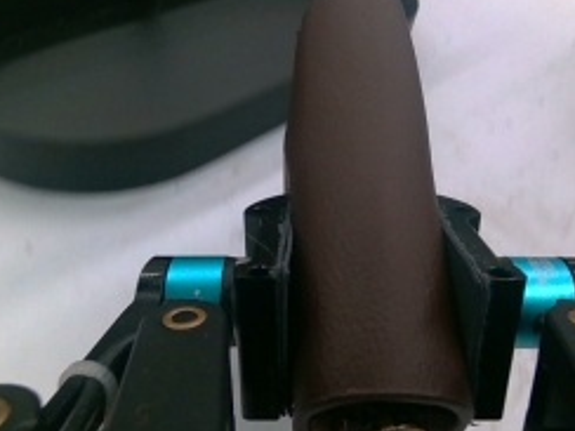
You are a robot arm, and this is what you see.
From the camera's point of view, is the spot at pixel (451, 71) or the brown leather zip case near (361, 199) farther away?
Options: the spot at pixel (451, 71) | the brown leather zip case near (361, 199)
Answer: the spot at pixel (451, 71)
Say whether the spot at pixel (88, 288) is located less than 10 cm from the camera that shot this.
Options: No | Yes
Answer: No
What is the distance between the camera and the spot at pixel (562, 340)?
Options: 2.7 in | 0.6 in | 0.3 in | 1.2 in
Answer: 2.7 in
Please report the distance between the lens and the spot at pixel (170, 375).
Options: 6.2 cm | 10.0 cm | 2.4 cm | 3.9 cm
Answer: 6.2 cm
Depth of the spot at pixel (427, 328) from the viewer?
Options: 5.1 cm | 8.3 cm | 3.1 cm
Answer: 8.3 cm
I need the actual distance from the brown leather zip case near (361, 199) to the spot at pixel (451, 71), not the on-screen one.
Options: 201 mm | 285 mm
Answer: 285 mm
